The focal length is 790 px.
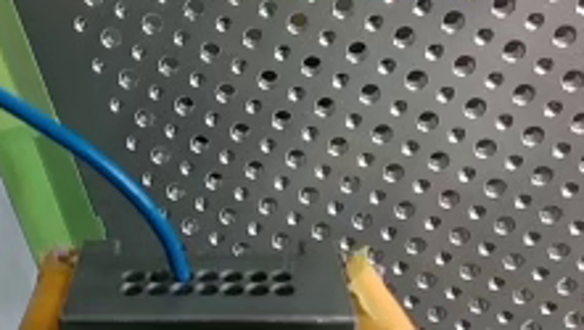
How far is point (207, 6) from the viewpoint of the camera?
340mm

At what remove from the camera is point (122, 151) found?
0.370 metres

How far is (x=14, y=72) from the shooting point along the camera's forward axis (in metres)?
0.354

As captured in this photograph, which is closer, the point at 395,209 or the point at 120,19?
the point at 120,19

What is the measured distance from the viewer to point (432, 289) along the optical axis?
398mm

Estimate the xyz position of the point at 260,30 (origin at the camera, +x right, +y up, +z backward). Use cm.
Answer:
(-1.4, 5.8, -34.5)

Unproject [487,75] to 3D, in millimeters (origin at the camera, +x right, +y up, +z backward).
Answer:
(82, 38, -352)

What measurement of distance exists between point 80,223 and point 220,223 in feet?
0.232

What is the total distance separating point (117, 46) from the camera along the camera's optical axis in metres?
0.348

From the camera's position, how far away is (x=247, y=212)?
38.3 cm

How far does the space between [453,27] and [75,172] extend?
185mm

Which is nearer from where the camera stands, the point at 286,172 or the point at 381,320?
the point at 381,320

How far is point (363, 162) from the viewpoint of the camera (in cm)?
37.3

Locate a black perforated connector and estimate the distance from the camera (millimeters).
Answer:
(210, 302), 110 millimeters

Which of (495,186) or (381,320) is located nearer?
(381,320)

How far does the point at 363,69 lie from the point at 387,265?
10.0cm

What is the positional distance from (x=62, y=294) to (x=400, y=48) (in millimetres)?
254

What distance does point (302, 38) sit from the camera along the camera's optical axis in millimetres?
346
